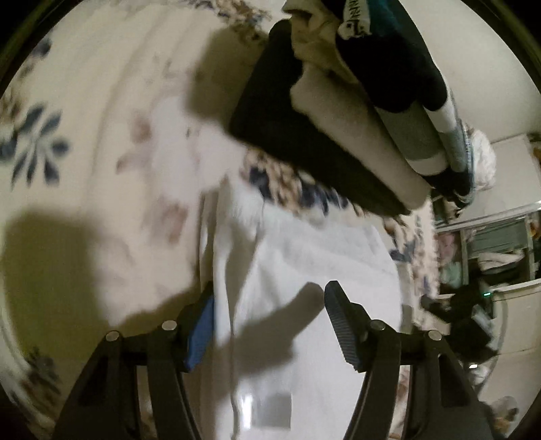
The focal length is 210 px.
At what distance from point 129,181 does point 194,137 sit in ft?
0.189

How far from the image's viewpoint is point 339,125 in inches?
5.97

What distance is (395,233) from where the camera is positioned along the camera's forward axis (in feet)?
0.966

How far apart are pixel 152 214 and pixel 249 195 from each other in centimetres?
6.3

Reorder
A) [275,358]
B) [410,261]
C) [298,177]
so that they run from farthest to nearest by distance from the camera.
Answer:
[410,261]
[298,177]
[275,358]

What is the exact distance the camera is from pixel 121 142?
0.322 feet

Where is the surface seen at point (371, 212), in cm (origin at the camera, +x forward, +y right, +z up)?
(26.3, 13.8, 2.4)

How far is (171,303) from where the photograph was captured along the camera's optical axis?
10.7cm

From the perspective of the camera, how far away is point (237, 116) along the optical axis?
146 millimetres

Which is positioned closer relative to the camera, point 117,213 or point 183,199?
point 117,213

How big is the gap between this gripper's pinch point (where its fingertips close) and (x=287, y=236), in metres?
0.035

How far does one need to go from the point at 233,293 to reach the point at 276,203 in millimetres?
86

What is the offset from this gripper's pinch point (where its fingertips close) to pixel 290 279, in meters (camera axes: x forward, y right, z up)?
(0.004, 0.013, 0.002)

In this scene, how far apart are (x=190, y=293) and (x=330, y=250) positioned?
113 mm

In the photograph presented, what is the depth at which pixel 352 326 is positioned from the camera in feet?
0.265

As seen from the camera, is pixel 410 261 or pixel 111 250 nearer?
pixel 111 250

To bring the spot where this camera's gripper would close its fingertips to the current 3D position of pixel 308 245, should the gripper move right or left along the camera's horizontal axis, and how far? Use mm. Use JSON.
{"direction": "right", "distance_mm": 28}

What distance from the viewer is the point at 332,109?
139mm

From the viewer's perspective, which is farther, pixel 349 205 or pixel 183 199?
pixel 349 205

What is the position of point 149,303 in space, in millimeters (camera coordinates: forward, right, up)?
(99, -69, -42)

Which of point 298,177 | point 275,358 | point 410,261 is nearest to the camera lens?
point 275,358

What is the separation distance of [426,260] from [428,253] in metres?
0.029

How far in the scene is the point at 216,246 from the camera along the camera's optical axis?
0.118m

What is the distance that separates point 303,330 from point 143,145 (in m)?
0.164

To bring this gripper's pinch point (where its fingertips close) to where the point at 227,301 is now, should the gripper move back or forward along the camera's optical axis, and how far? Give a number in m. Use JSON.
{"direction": "back", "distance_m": 0.022}

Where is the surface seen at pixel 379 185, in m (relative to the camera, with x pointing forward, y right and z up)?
(0.224, 0.131, 0.053)

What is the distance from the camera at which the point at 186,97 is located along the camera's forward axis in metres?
0.131
